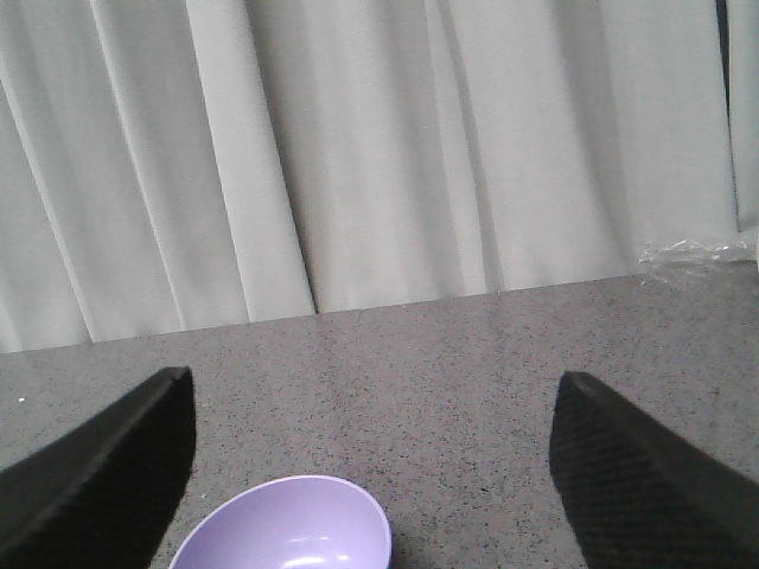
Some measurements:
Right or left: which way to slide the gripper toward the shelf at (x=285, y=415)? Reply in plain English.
No shelf in view, so I can't say.

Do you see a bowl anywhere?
Yep.

